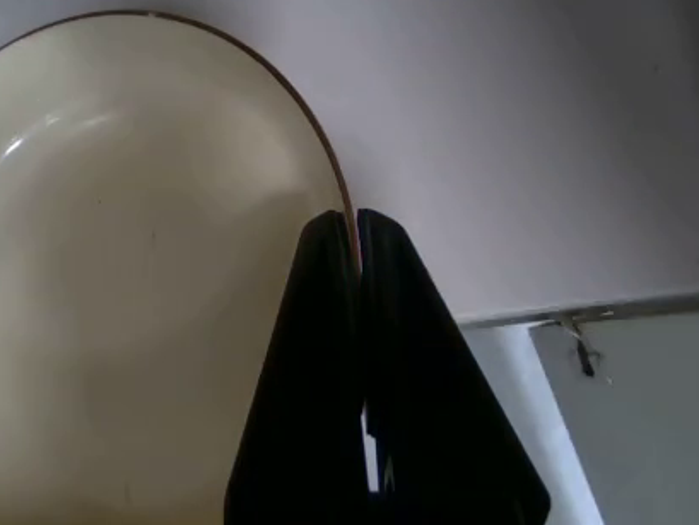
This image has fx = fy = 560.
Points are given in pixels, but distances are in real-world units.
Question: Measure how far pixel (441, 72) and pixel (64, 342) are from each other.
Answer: ~6.3 in

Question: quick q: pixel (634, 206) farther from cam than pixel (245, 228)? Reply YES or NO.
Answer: YES

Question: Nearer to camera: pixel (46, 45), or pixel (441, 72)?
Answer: pixel (46, 45)

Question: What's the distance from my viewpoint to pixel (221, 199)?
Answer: ~6.9 in

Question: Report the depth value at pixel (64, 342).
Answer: ~7.1 in

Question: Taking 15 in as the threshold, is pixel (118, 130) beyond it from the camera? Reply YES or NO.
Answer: NO

